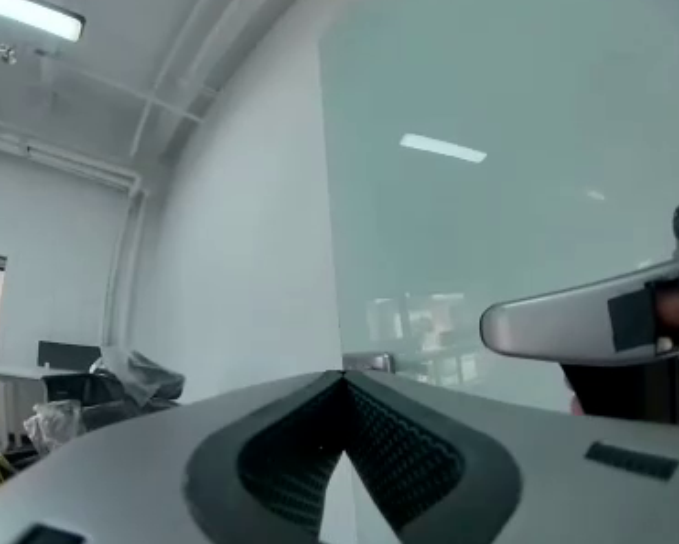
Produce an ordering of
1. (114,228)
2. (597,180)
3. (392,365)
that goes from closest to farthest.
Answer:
1. (597,180)
2. (392,365)
3. (114,228)

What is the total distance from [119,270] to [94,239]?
17.70 inches

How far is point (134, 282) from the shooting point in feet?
8.785

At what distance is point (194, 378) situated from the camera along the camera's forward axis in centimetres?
150.6

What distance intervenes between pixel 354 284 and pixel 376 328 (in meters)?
0.129

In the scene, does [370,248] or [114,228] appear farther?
[114,228]

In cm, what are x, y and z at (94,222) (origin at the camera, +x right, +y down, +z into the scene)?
(-271.4, -47.8, 244.2)

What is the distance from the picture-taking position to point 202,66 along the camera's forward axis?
195.9 centimetres

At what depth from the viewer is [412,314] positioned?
0.533 meters

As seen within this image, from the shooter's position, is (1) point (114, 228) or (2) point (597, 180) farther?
(1) point (114, 228)

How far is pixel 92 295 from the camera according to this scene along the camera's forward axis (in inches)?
91.69

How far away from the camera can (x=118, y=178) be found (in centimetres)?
253.2

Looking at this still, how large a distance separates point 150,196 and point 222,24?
2.214 m

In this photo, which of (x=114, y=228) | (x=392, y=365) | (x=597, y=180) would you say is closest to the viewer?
(x=597, y=180)

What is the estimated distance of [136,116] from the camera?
2.613 metres

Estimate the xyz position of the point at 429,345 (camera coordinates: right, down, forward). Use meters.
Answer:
(0.165, 0.138, 0.497)

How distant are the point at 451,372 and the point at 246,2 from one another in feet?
8.487

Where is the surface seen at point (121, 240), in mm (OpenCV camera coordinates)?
(-2445, -296, 2634)

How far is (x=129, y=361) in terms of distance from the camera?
1.095 metres

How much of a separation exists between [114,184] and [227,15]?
224.4cm

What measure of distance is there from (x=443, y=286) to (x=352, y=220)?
32.7 cm

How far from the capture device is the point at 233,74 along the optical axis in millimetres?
2205
